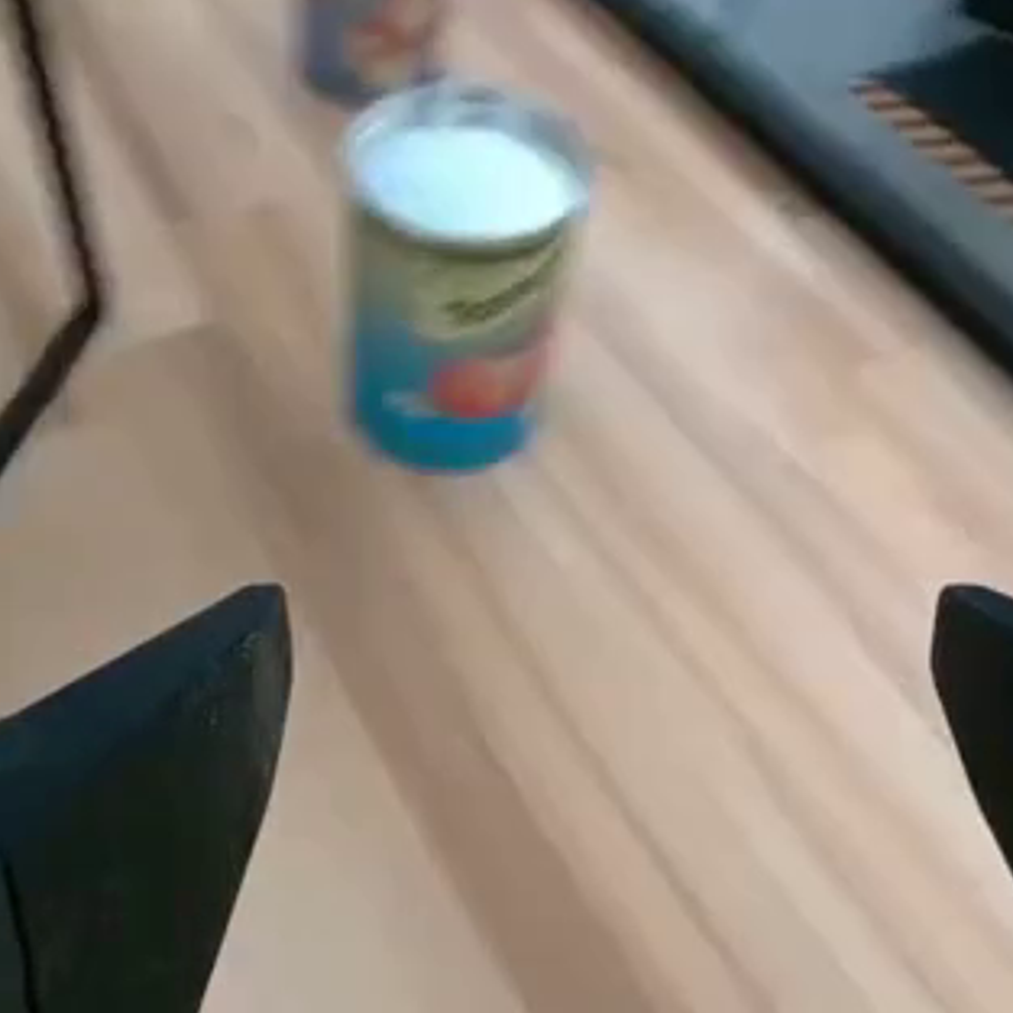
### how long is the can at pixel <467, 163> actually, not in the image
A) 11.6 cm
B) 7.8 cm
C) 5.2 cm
A

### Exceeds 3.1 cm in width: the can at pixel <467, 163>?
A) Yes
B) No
A

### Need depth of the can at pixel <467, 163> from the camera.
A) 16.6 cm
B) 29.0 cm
B

